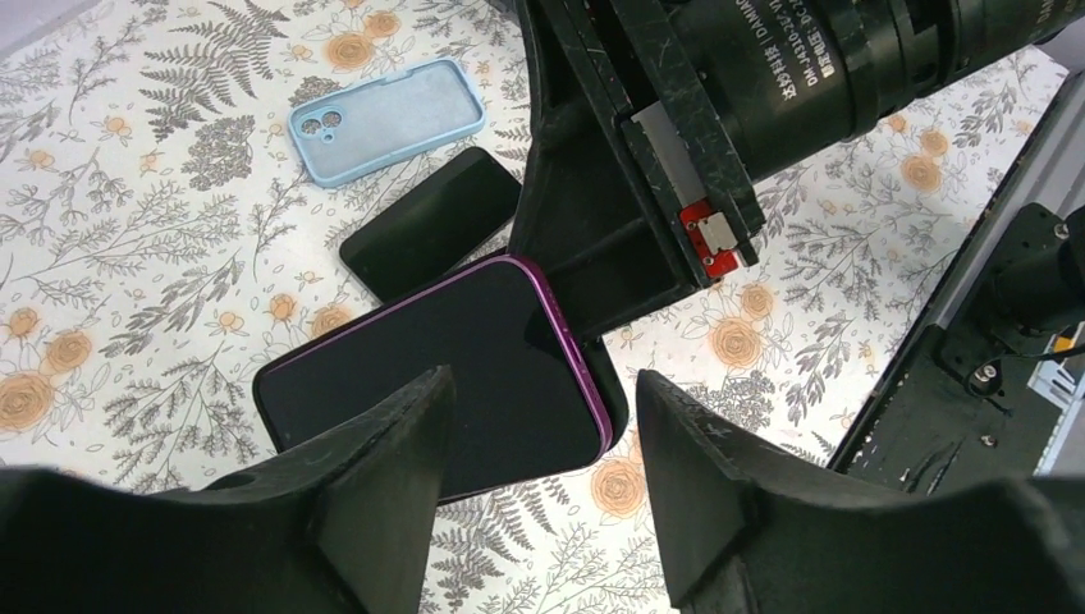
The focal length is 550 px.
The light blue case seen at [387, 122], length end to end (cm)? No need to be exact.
15
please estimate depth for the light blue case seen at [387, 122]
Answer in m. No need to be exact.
0.46
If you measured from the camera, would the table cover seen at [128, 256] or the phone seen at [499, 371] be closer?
phone
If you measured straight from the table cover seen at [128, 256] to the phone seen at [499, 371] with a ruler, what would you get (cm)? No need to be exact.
38
